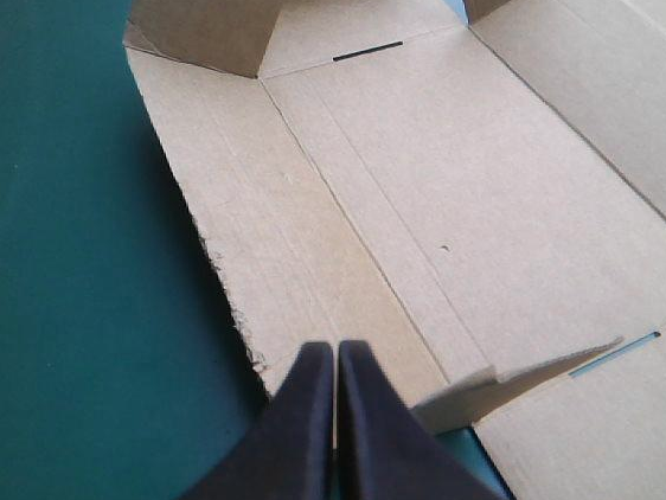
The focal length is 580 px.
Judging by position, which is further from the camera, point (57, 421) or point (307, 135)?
point (307, 135)

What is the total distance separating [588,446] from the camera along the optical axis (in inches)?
10.92

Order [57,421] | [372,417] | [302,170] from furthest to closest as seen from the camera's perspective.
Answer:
[302,170]
[57,421]
[372,417]

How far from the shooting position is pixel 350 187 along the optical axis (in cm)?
36.1

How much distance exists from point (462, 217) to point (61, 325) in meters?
0.23

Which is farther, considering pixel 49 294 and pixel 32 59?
pixel 32 59

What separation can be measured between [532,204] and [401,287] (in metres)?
0.11

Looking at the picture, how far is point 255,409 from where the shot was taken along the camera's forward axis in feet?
0.91

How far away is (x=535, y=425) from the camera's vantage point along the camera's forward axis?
0.28 m

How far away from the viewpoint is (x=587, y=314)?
0.32 metres

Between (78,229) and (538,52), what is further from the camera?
(538,52)

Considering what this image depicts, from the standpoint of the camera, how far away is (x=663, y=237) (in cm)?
35.3

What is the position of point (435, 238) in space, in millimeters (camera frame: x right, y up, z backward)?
(60, 7, -342)

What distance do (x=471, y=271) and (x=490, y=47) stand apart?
0.22 meters

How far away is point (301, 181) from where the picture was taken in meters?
0.35

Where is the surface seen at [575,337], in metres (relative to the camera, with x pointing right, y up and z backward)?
(0.127, -0.046, -0.310)

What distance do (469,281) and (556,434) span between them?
0.09 metres

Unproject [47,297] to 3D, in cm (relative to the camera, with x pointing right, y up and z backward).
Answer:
(-14.5, -2.4, -30.3)

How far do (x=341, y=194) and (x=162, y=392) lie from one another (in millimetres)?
152

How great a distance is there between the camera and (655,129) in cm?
38.4

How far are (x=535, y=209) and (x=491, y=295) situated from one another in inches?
2.89

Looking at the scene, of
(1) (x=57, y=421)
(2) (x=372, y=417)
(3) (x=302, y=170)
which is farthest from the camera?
(3) (x=302, y=170)

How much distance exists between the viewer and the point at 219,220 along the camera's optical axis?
296 millimetres
